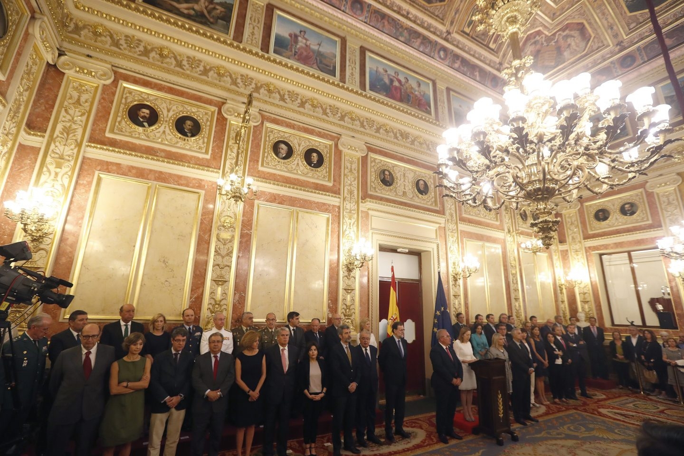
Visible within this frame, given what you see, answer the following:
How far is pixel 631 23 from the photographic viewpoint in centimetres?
768

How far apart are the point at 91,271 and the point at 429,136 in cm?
773

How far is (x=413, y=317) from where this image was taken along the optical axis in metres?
7.66

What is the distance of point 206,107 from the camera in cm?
603

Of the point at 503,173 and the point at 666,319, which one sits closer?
the point at 503,173

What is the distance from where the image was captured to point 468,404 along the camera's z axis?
5297 mm

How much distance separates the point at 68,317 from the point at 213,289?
1.88 metres

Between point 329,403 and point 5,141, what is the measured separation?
548 cm

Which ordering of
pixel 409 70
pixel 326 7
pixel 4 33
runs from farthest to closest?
pixel 409 70, pixel 326 7, pixel 4 33

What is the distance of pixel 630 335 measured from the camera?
26.0 ft

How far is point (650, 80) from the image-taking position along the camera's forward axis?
847 cm

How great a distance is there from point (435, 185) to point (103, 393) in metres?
7.74

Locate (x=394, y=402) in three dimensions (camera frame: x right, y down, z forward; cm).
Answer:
(78, 258, 473)

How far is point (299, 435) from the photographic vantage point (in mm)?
4609

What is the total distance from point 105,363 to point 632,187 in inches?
502

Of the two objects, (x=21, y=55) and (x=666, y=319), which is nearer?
(x=21, y=55)

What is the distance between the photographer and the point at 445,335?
4891 mm

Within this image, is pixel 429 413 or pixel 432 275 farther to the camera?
pixel 432 275

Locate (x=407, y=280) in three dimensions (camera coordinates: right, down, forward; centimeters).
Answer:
(159, 128, 780)

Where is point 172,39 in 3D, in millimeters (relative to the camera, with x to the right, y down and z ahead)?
(-3092, -3429, 5816)

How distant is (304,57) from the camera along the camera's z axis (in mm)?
7016

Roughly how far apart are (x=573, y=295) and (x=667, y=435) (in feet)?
36.1

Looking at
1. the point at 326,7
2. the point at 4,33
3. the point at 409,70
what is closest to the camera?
the point at 4,33
